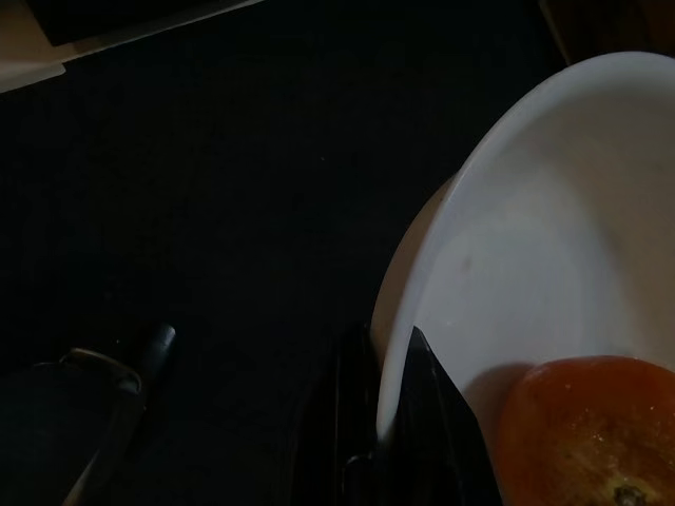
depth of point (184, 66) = 26 in.
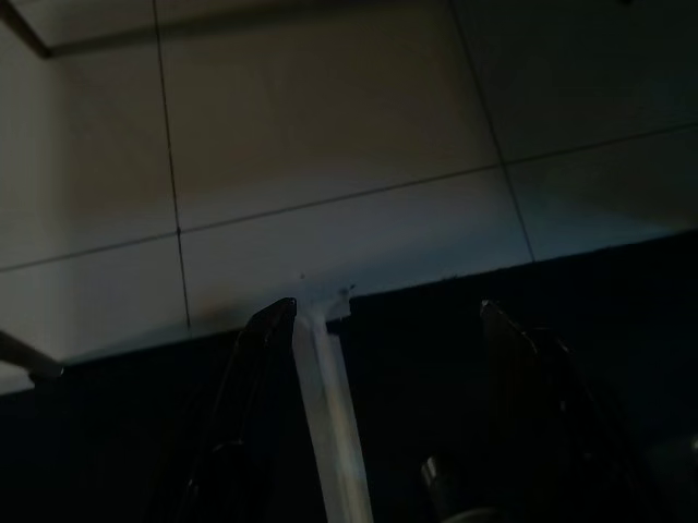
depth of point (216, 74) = 33 in.
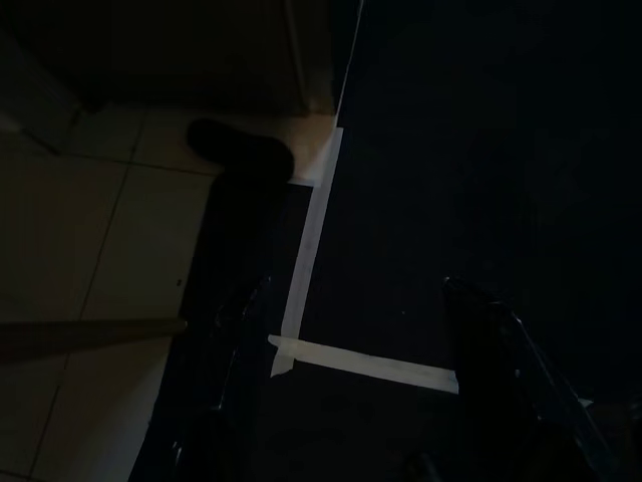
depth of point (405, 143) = 30 in.
